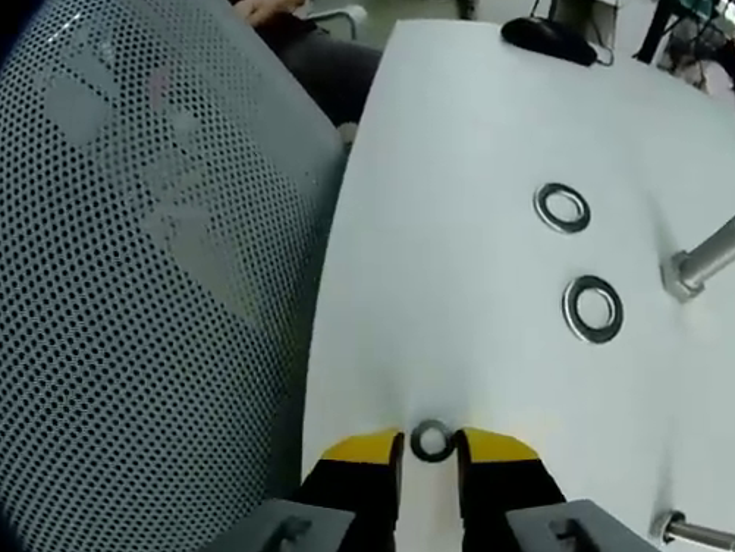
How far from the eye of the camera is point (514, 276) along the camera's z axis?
0.14m

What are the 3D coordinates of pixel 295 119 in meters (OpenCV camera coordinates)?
(-0.045, -0.091, 0.163)

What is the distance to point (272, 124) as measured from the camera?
0.15m

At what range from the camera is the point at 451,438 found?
118 mm

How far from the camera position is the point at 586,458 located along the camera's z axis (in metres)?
0.10

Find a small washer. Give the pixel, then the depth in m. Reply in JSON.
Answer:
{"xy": [432, 442], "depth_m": 0.119}

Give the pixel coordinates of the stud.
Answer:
(709, 256)

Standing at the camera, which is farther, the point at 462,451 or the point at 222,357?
the point at 222,357

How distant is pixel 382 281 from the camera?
15.5 cm

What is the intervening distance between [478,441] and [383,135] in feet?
0.63

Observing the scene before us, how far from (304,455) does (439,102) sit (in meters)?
0.25

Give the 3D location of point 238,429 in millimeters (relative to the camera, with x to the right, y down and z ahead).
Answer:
(-64, 70, 125)

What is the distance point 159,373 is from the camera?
0.10 m

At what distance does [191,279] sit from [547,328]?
0.529 feet

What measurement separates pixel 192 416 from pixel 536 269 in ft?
0.58

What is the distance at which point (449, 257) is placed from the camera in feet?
0.50

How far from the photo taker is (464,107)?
0.20m

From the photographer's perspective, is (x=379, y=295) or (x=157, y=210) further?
(x=379, y=295)

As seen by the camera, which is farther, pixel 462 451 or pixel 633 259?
pixel 633 259
